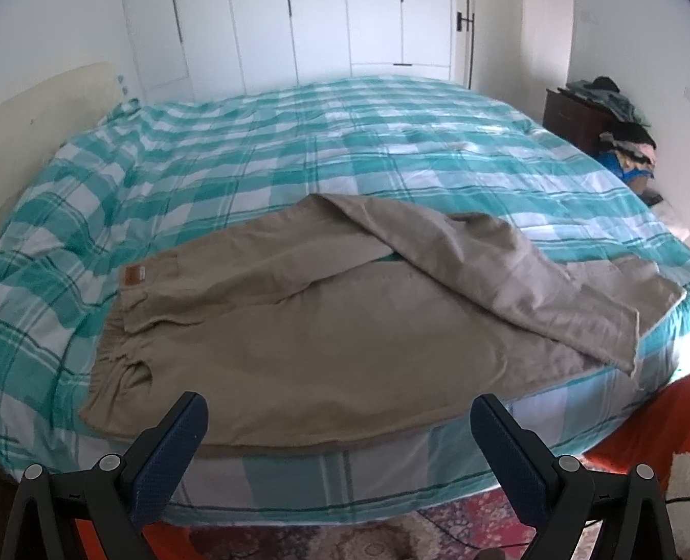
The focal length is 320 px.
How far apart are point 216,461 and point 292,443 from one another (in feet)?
0.263

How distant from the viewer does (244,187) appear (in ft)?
2.094

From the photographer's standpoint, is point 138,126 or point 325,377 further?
point 138,126

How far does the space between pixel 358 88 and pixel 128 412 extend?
58.72 inches

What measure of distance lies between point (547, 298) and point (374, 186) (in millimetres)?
386

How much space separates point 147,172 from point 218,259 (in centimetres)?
57.2

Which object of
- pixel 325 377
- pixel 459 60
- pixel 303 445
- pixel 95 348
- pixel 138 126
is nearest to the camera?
pixel 303 445

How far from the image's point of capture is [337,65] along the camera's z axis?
76.91 inches

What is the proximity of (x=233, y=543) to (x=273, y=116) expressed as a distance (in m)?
1.336

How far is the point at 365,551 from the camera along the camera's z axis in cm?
49.7

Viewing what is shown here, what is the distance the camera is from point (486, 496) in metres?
0.559

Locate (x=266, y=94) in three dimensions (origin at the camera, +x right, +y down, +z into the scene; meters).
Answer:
(-0.382, -0.939, 1.357)

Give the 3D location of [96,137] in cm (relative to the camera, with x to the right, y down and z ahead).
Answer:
(-74.5, -45.7, 66.6)

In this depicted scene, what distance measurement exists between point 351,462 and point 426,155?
674 mm

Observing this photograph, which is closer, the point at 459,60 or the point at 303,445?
the point at 303,445

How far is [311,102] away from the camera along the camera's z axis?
114.3cm

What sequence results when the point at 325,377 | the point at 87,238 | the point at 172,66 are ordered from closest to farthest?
the point at 325,377 → the point at 87,238 → the point at 172,66

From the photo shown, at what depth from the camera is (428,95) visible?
1179 mm

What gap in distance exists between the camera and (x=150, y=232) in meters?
0.572

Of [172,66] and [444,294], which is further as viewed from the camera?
[172,66]

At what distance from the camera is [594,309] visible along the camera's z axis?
327 mm

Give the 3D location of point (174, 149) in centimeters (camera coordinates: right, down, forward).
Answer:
(-57.4, -45.8, 90.1)

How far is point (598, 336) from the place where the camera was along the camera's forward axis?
286 millimetres
